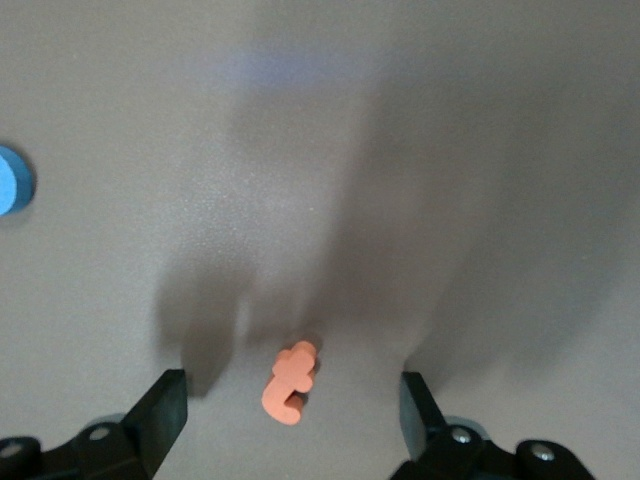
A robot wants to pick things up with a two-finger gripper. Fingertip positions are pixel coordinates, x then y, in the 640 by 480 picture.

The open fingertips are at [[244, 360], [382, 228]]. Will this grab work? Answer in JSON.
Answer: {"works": false, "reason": "slips"}

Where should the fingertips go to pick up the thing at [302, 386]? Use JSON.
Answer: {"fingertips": [[241, 363], [338, 391]]}

